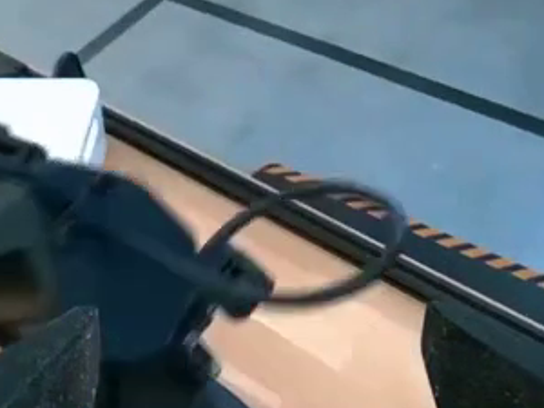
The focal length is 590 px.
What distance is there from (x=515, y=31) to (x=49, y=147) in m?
1.88

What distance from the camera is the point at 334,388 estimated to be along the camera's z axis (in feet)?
1.59

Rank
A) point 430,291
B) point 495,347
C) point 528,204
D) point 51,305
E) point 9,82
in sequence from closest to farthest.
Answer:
point 495,347 → point 51,305 → point 430,291 → point 9,82 → point 528,204

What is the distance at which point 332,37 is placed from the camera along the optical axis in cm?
208.8

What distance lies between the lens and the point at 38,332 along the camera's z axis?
84 mm

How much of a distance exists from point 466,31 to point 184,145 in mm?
1688

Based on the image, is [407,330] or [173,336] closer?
[173,336]

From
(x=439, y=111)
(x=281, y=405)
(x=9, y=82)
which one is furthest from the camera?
(x=439, y=111)

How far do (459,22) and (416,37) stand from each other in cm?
16.6

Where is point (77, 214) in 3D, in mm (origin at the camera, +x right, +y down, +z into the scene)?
(-65, 4, 190)

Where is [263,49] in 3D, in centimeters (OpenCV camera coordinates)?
(-3.5, -52.8, 206.4)

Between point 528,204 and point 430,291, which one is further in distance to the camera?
point 528,204

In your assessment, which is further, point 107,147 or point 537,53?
point 537,53

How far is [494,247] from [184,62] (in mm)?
1159

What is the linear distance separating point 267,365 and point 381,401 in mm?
96

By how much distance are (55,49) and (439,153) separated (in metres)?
1.39

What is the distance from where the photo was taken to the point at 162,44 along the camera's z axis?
2112mm

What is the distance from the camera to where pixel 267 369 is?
1.624ft

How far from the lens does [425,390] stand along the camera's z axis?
486 mm

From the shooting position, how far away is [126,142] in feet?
2.18

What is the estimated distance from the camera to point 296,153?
5.780 feet

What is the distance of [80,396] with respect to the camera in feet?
0.28

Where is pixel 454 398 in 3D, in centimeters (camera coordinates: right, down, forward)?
(2.9, 3.2, 9.9)
